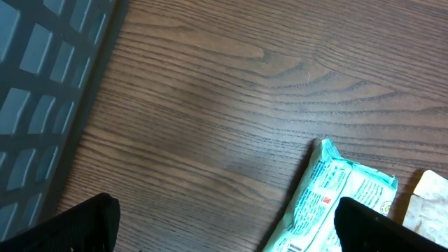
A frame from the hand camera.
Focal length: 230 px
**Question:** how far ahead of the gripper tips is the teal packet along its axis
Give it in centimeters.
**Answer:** approximately 7.6 centimetres

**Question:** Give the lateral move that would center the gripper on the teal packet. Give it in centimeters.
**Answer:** 9.1 centimetres to the right

